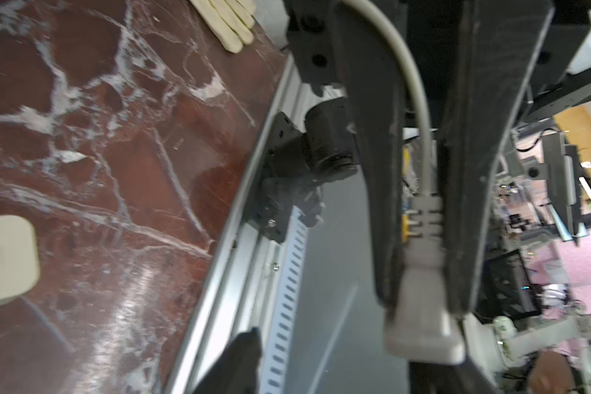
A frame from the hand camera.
Lateral shift needed to align the end effector with the white plug in cm? Number only. Positive means right.
1.9
Need the vertical delta between the gripper's pointing axis and the white plug in gripper coordinates. Give it in cm. Number only. Positive means down.
-2.0
